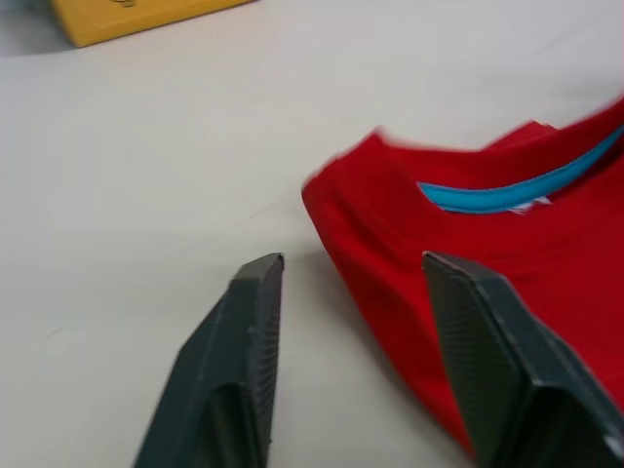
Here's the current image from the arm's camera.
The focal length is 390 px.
From the camera's viewpoint, the closer of the spot at pixel <464, 213> and the spot at pixel <341, 366> is the spot at pixel <341, 366>.
The spot at pixel <533, 187> has a depth from the camera of 6 in.
From the lens, the spot at pixel <555, 183> is about 6 in away.
In this image, the depth of the spot at pixel <496, 280> is roughly 3 in.
The distance separating the spot at pixel <464, 213> and the spot at pixel <496, 280> is roughly 3 in.
In this image, the depth of the spot at pixel <124, 37> is roughly 14 in.
